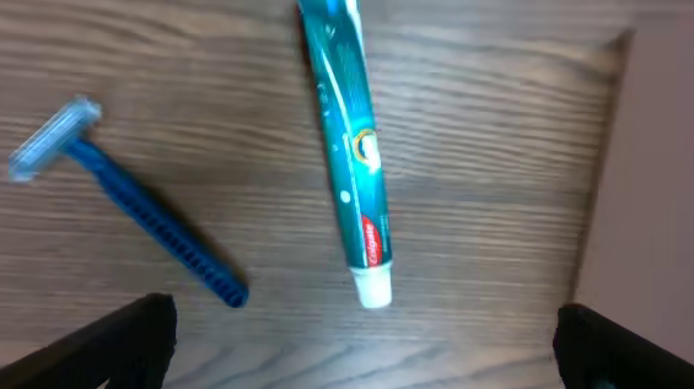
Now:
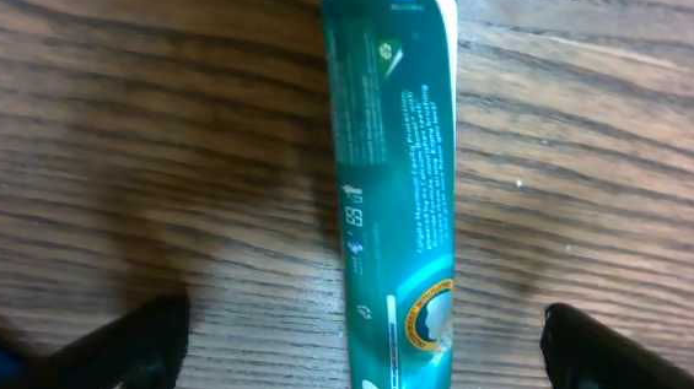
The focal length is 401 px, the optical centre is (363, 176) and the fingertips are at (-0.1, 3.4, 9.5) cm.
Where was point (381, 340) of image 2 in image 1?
[344, 162]
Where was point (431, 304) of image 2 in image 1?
[364, 139]
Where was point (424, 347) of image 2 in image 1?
[364, 161]
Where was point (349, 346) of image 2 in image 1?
[331, 176]
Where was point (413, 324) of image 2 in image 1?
[356, 148]
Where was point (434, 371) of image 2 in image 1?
[373, 177]
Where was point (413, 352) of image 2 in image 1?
[359, 163]
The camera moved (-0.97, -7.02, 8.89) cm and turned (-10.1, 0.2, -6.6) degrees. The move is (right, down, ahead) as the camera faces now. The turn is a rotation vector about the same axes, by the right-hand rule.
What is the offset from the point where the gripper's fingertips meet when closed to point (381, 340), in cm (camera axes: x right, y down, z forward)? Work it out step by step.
Same point in image 1: (344, 162)
Lens distortion: small
Corrected for the turn = (344, 162) rotated by (10.1, -0.2, 6.6) degrees = (348, 88)
Parallax in y = 88 - 340 = -252 px
Pixels from centre = 88 - 176 = -88 px
Depth = (focal length * move down - pixels from centre * move ahead) / parallax = (401 * (-7.02) - (-88) * 8.89) / (-252) = (-2815.02 - (-782.32)) / (-252) = -2032.7 / (-252) = 8.1 cm
Right of the camera = (x - centre x) * depth / focal length = (381 - 363) * 8.1 / 401 = 0.4 cm
Down from the camera = (y - centre y) * depth / focal length = (340 - 176) * 8.1 / 401 = 3.3 cm
Offset = (right, down, depth) - fingertips = (0.4, 3.3, 8.1) - (-0.1, 3.4, 9.5) = (0.5, -0.1, -1.4) cm
Is that point where the fingertips would close? yes
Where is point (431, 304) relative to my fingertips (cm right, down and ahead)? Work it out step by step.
Same point in image 1: (364, 139)
Lens distortion: small
Corrected for the turn = (364, 139) rotated by (10.1, -0.2, 6.6) degrees = (371, 66)
Parallax in y = 66 - 304 = -238 px
Pixels from centre = 66 - 176 = -110 px
Depth = (focal length * move down - pixels from centre * move ahead) / parallax = (401 * (-7.02) - (-110) * 8.89) / (-238) = (-2815.02 - (-977.9)) / (-238) = -1837.12 / (-238) = 7.7 cm
Right of the camera = (x - centre x) * depth / focal length = (431 - 363) * 7.7 / 401 = 1.3 cm
Down from the camera = (y - centre y) * depth / focal length = (304 - 176) * 7.7 / 401 = 2.5 cm
Offset = (right, down, depth) - fingertips = (1.3, 2.5, 7.7) - (-0.1, 3.4, 9.5) = (1.4, -0.9, -1.8) cm
Is that point where the fingertips would close? maybe
